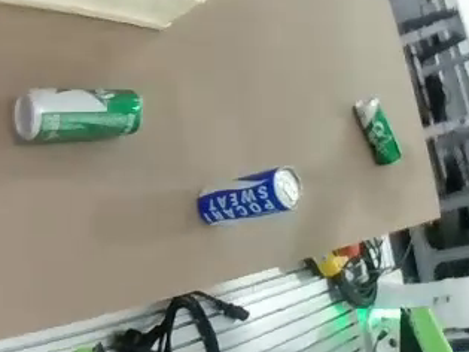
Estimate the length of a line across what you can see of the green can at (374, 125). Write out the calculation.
Real size ~ 13.9 cm
Edges: (364, 100), (391, 163)
Size in pixels = sqrt((391 - 364)**2 + (163 - 100)**2) = 69 px
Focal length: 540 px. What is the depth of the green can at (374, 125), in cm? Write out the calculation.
Depth = focal length * real size / size in pixels = 540 * 13.9 / 69 = 108.8 cm
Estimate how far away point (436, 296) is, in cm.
108.4
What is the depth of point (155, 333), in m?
0.733
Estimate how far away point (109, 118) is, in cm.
55.8
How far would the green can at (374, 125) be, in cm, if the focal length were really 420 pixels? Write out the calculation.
Depth = focal length * real size / size in pixels = 420 * 13.9 / 69 = 84.6 cm
